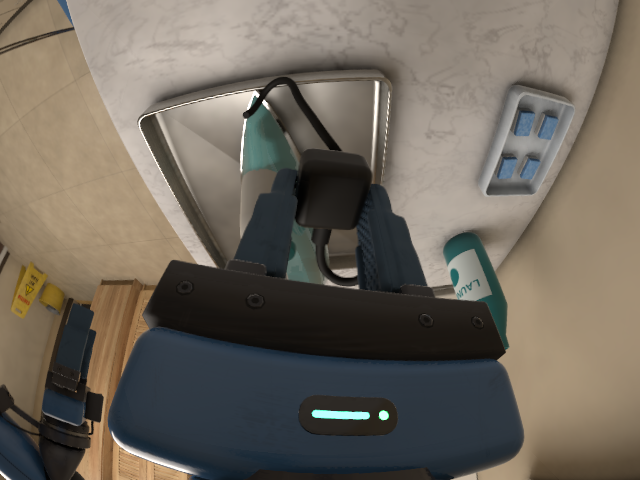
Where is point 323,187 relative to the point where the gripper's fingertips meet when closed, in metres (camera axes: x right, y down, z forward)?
(-0.003, -0.001, -0.024)

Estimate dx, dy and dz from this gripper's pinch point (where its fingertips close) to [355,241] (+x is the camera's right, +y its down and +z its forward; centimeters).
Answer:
(5.1, 2.6, 27.3)

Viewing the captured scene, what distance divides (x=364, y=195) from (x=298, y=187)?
1.30 inches

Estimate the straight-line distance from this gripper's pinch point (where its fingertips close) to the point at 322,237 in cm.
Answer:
2.3

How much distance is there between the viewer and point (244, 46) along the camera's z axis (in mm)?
198

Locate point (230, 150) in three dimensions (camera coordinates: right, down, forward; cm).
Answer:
(-10.0, -10.0, 28.4)

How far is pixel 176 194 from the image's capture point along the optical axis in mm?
297

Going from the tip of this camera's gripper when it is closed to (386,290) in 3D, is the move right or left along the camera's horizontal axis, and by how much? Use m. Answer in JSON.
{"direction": "right", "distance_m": 0.017}

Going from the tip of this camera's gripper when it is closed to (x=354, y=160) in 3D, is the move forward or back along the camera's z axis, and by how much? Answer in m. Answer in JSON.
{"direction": "back", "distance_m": 0.022}

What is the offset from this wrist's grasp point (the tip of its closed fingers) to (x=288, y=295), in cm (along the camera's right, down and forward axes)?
(-1.2, 3.7, -8.7)

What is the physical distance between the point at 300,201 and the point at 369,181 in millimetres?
35

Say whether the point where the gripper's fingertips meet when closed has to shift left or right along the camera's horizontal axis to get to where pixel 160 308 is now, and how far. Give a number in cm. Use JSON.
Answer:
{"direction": "left", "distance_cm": 4.1}

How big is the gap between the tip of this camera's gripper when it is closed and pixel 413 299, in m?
0.09

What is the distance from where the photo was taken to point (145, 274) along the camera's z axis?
80.55 inches

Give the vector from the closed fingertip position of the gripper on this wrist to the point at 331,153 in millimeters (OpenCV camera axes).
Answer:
(1, -19, -20)

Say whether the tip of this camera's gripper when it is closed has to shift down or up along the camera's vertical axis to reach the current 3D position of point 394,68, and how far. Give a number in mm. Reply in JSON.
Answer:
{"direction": "up", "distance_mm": 142}

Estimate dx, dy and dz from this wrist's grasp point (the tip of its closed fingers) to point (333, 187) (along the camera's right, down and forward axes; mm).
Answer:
(2, -1, -24)

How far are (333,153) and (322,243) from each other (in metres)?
0.05

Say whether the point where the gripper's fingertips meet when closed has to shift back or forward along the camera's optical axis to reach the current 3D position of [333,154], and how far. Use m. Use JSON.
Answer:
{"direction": "back", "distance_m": 0.021}

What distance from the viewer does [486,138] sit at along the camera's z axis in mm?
281
